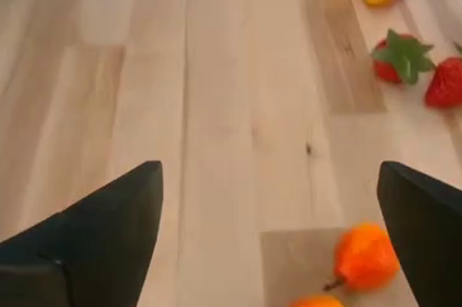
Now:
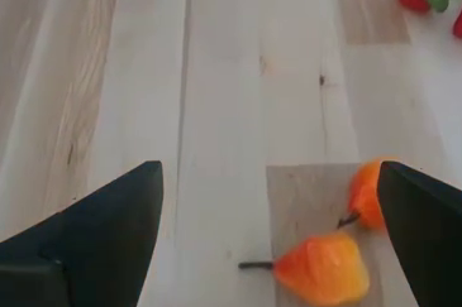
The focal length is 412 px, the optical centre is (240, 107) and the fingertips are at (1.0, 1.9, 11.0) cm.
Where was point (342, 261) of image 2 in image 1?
out of view
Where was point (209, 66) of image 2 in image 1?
[206, 138]
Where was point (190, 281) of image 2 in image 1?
out of view
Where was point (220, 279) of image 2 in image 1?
out of view
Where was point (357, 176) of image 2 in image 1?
[342, 241]
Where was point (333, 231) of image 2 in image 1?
[321, 294]
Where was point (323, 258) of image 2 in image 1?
out of view
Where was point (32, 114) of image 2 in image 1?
[43, 189]
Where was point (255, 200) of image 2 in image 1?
[249, 265]
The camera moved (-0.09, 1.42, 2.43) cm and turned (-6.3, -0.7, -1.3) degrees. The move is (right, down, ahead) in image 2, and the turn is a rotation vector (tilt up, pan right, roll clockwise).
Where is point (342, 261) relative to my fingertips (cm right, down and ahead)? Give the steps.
Match in image 1: out of view, so can't triangulate
Depth ≈ 15.4 cm
Right of the camera = (x - centre x) * depth / focal length = (342 - 240) * 15.4 / 412 = 3.8 cm
Down from the camera = (y - centre y) * depth / focal length = (261 - 107) * 15.4 / 412 = 5.8 cm
From the fingertips = (right, down, depth) - fingertips = (3.8, 5.8, 15.4) - (1.0, 1.9, 11.0) = (2.8, 3.9, 4.4) cm
Is that point where the fingertips would close? no
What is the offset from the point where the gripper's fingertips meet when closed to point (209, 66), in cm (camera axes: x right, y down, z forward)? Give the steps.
Match in image 1: (206, 138)
Lens distortion: small
With the camera's turn undone = (206, 138) rotated by (6.3, 0.7, 1.3) degrees = (211, 92)
Shift in y = 92 - 66 = 26 px
Pixels from centre = 92 - 107 = -15 px
Depth = (focal length * move down - pixels from centre * move ahead) / shift = (412 * 1.42 - (-15) * 2.43) / 26 = (585.04 - (-36.45)) / 26 = 621.49 / 26 = 23.9 cm
Right of the camera = (x - centre x) * depth / focal length = (209 - 240) * 23.9 / 412 = -1.8 cm
Down from the camera = (y - centre y) * depth / focal length = (66 - 107) * 23.9 / 412 = -2.4 cm
From the fingertips = (right, down, depth) - fingertips = (-1.8, -2.4, 23.9) - (1.0, 1.9, 11.0) = (-2.8, -4.3, 12.9) cm
Is that point where the fingertips would close? no
